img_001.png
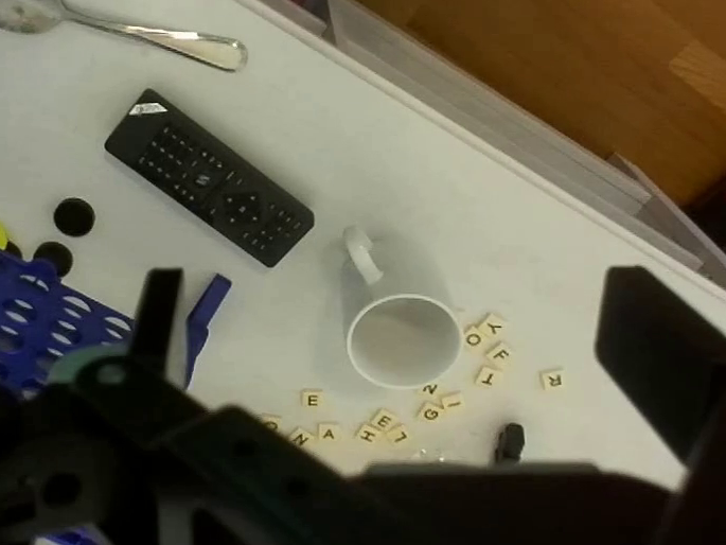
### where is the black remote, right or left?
left

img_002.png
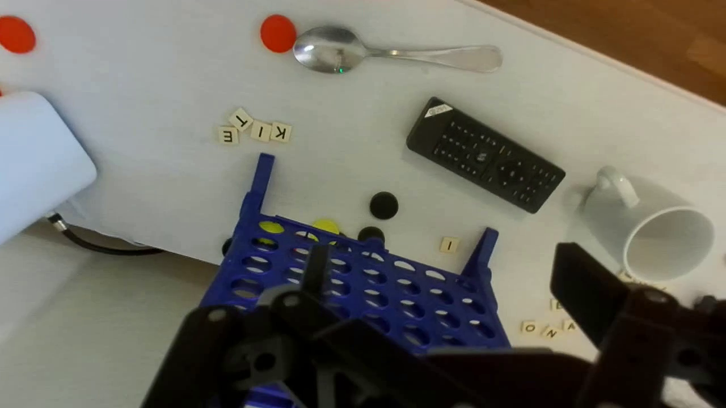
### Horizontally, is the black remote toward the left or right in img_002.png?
right

